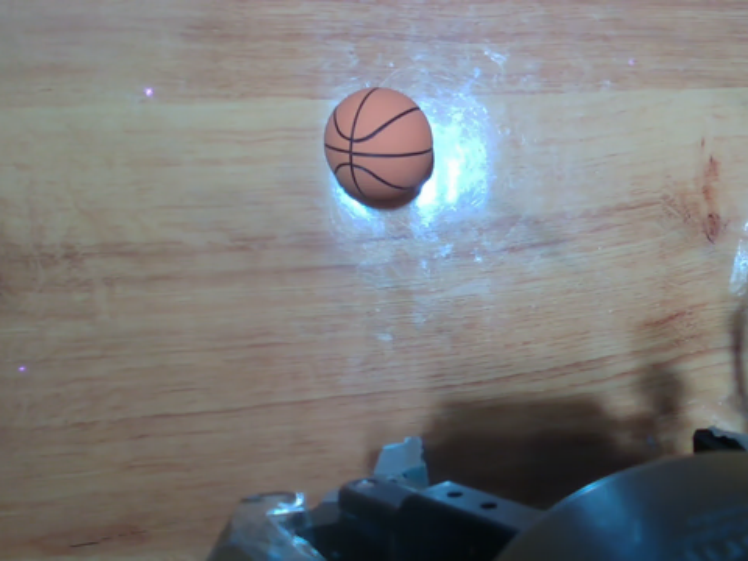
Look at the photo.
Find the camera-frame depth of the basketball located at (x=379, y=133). ~36.5 centimeters
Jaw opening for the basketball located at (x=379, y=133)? ~5.7 centimeters
